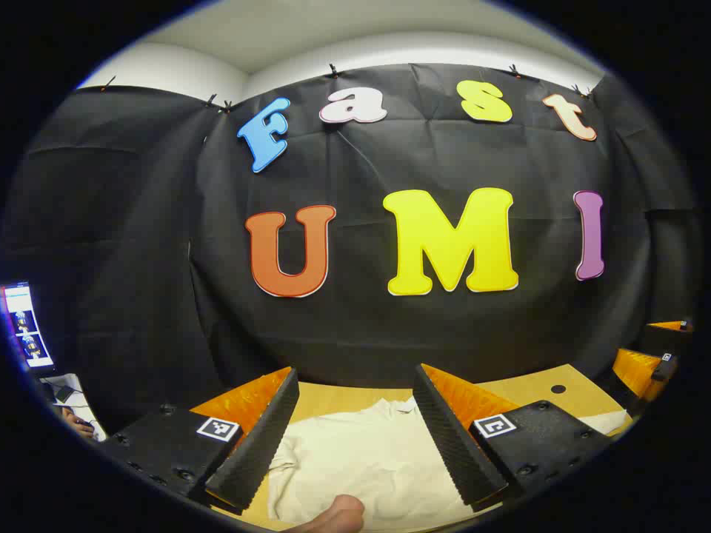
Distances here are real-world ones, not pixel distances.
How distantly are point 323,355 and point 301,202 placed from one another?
0.528 metres

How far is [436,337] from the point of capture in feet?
1.887

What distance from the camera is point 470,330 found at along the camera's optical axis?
555 mm

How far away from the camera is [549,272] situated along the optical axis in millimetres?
485

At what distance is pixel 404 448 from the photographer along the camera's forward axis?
13.20 inches

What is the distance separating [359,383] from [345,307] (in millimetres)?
277

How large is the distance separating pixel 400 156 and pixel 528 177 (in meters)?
0.377

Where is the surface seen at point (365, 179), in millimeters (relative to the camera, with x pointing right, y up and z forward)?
(27, 275, 619)

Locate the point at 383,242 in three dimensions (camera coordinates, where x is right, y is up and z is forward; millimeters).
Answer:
(71, 71, 604)

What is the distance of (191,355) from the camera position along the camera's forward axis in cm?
69.0

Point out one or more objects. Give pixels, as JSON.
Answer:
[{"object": "screen", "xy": [26, 325]}, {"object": "cream soft cloth garment", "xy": [361, 463]}]

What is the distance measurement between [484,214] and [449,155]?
0.215m

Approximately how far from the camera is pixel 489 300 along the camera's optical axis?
0.535 m

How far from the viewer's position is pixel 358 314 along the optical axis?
62.8 cm

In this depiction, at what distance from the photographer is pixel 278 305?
69.5 centimetres

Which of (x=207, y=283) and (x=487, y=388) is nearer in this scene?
(x=487, y=388)
